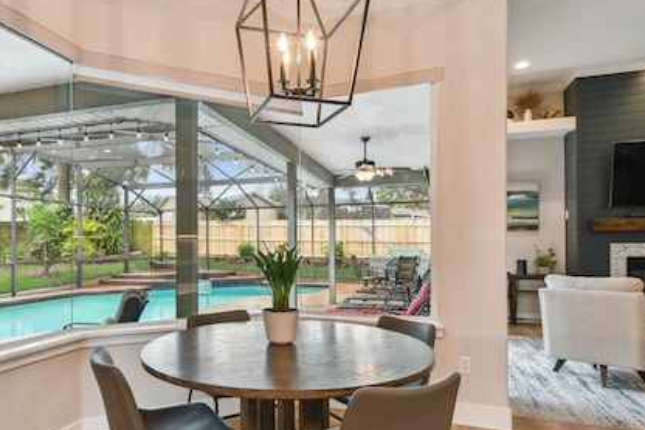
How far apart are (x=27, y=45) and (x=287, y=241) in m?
2.33

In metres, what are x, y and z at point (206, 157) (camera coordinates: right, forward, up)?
(-0.93, 3.54, 0.45)

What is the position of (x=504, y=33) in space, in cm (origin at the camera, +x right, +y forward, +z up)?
(121, 333, 121)

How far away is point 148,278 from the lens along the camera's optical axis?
325 centimetres

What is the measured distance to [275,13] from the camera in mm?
3750

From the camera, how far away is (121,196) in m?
3.19

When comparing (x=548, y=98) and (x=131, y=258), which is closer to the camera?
(x=131, y=258)

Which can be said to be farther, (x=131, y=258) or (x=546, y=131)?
(x=546, y=131)

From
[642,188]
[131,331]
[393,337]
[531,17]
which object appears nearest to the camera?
[393,337]

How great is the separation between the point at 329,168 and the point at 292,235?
1.01 metres

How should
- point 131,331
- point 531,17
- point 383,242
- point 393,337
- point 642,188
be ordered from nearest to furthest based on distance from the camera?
1. point 393,337
2. point 131,331
3. point 383,242
4. point 531,17
5. point 642,188

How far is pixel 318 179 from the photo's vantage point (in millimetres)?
4377

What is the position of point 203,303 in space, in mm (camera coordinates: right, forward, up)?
(-930, 3394, -691)

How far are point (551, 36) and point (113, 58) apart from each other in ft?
16.0

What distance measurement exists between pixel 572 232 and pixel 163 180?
5.89 metres

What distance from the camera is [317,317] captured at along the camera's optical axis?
141 inches

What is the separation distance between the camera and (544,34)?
18.3 ft

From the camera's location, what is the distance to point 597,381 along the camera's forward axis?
168 inches

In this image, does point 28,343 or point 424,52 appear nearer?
point 28,343

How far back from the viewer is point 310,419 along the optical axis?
1.94 metres

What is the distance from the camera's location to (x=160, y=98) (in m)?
3.22

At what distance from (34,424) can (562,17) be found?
5.89 m

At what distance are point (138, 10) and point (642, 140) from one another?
648 cm
